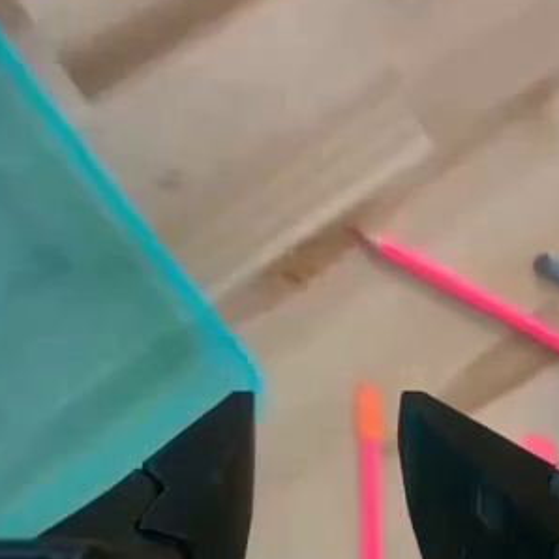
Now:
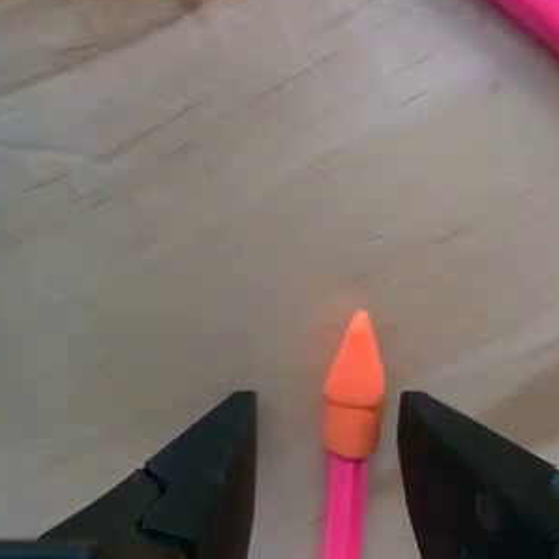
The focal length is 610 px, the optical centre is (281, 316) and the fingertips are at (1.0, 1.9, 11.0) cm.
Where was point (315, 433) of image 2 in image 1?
[352, 432]
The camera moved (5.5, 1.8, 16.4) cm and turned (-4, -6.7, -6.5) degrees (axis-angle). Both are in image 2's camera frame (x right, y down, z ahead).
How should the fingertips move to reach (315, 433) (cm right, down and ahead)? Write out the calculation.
Same point in image 1: (352, 432)
Lens distortion: small
Without the rotation = (352, 432) rotated by (4, 6.7, 6.5) degrees = (413, 402)
Parallax in x = 413 - 315 = 98 px
Pixels from centre = 413 - 281 = 132 px
Depth = (focal length * move right - pixels from centre * move ahead) / parallax = (610 * 5.5 - 132 * 16.4) / 98 = (3355 - 2164.8) / 98 = 1190.2 / 98 = 12.1 cm
Right of the camera = (x - centre x) * depth / focal length = (315 - 281) * 12.1 / 610 = 0.7 cm
Down from the camera = (y - centre y) * depth / focal length = (433 - 316) * 12.1 / 610 = 2.3 cm
Offset = (right, down, depth) - fingertips = (0.7, 2.3, 12.1) - (1.0, 1.9, 11.0) = (-0.3, 0.4, 1.1) cm
Between the fingers? maybe
